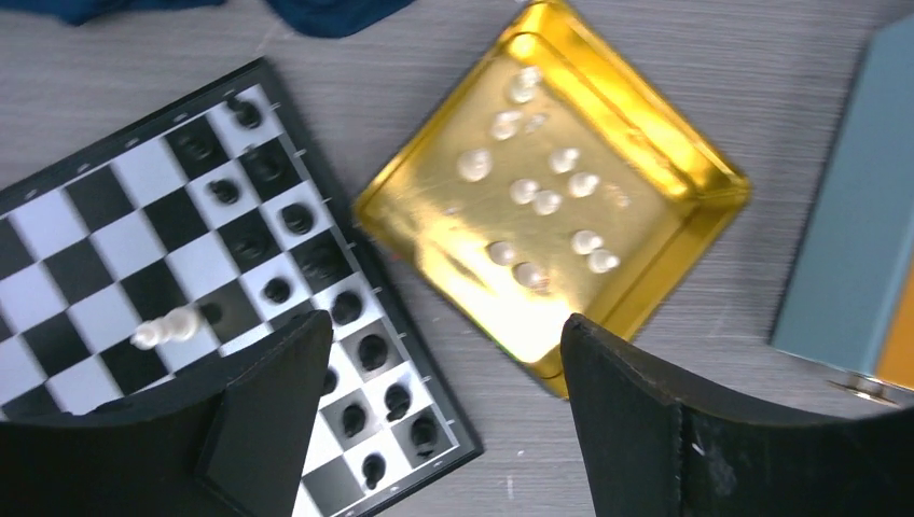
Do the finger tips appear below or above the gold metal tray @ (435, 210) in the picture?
below
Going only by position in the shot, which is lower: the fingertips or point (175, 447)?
point (175, 447)
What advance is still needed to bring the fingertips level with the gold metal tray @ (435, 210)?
13.8 cm
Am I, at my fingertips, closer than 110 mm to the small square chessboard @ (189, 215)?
no
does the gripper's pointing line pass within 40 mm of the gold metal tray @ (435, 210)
no
